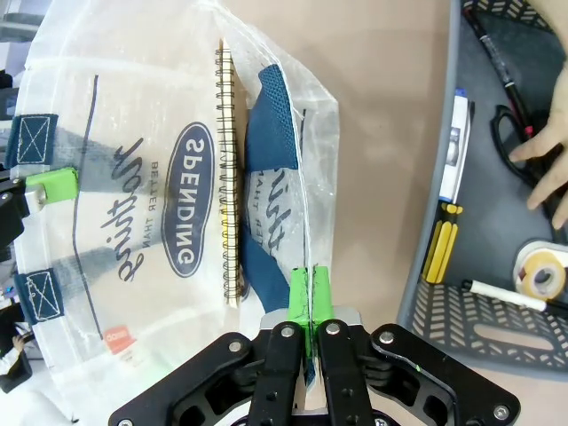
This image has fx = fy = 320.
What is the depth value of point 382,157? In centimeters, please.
31.7
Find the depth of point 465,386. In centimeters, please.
7.0
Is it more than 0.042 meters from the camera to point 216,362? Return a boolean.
true
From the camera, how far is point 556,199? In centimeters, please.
24.3
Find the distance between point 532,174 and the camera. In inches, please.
9.9
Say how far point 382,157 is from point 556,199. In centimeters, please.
19.3
